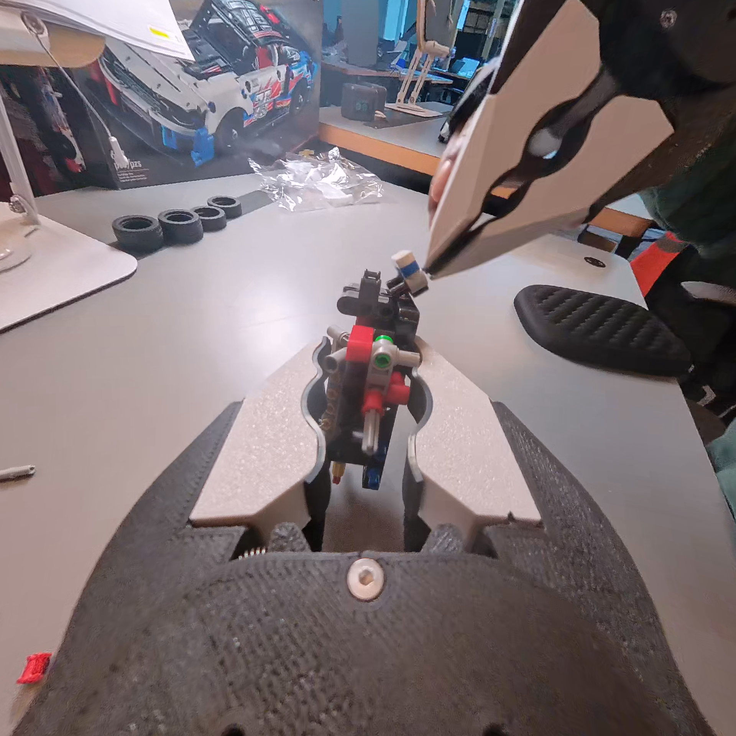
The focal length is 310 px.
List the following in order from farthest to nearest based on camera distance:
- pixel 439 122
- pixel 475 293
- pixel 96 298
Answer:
pixel 439 122 → pixel 475 293 → pixel 96 298

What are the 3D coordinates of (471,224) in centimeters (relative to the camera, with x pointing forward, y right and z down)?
(12.2, 4.1, -5.7)

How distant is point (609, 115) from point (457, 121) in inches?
2.46

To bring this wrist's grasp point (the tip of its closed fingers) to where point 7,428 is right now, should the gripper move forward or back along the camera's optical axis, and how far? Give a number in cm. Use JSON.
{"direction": "forward", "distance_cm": 3.3}

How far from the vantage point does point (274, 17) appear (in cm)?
45.4

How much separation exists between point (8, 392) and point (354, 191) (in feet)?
1.678

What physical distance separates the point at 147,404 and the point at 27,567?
0.096 m

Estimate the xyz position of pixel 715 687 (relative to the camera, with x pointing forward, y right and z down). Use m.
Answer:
(0.154, 0.174, 0.160)

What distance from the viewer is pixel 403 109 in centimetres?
99.0

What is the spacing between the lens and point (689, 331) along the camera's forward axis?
0.766 metres

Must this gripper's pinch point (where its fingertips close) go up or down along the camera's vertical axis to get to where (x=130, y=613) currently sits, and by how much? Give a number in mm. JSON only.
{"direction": "down", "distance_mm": 54}

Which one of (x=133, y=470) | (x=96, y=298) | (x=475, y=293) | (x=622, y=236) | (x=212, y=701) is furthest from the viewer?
(x=622, y=236)

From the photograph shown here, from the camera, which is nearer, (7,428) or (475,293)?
(7,428)

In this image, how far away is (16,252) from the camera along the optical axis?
0.287 m

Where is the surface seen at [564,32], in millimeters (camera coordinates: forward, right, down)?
(110, 70, -119)

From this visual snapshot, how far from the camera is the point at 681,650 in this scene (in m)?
0.163

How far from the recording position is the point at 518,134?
11.6 centimetres

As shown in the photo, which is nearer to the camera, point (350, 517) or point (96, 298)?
point (350, 517)

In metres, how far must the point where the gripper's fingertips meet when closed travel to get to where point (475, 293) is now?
0.285

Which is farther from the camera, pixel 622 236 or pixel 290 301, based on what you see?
pixel 622 236

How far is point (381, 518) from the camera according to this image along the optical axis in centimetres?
18.5

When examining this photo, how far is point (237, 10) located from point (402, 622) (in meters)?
0.667

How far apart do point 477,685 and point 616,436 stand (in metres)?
0.296

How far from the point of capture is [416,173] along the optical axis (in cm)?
64.1

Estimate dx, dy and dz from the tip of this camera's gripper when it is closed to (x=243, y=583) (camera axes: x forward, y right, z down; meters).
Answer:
(-0.103, -0.020, 0.049)

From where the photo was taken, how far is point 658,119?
0.117 metres

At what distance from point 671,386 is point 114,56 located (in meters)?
0.718
